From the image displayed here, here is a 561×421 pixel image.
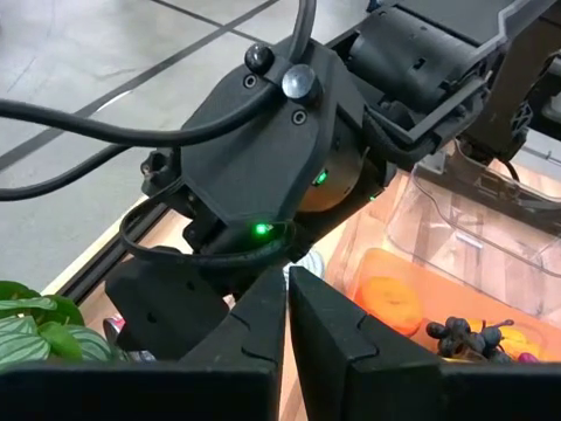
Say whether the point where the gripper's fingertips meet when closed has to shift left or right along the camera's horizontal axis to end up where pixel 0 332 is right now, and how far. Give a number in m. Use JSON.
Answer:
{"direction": "left", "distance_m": 0.181}

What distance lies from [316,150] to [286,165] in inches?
0.48

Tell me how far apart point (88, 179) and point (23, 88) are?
0.820 meters

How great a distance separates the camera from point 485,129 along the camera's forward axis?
586 millimetres

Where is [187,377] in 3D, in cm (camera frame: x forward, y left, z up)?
(3.4, 0.9, -1.5)

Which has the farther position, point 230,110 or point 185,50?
point 185,50

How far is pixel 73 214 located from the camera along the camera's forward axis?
4.659ft

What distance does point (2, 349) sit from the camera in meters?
0.214

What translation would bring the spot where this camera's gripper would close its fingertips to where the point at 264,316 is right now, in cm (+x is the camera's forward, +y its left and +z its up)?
(-3.7, 0.5, 0.0)

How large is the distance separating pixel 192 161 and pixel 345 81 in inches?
2.86

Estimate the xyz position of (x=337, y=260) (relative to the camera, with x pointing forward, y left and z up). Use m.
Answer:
(0.500, -0.073, -0.065)

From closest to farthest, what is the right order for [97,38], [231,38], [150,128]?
[150,128]
[97,38]
[231,38]

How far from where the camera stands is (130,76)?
2.196m

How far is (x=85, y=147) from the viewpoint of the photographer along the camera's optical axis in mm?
1702

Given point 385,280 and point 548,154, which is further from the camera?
point 548,154

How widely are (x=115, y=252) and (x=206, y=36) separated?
272.6 cm

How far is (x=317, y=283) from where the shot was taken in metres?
0.092

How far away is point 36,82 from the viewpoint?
1959 mm

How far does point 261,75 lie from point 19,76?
2.401 metres

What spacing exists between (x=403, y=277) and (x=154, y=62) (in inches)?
93.37

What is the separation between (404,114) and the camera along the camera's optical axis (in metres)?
0.192

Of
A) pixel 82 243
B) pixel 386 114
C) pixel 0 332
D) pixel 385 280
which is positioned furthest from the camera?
pixel 82 243

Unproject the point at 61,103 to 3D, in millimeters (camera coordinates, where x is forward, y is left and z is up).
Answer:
(1883, 1139, 556)

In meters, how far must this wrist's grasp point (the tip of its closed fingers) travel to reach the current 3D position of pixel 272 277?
0.015

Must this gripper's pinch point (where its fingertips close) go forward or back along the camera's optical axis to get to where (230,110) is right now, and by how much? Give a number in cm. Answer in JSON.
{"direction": "forward", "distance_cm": 4.6}

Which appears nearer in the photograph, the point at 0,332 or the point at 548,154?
the point at 0,332

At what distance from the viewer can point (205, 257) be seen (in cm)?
19.2
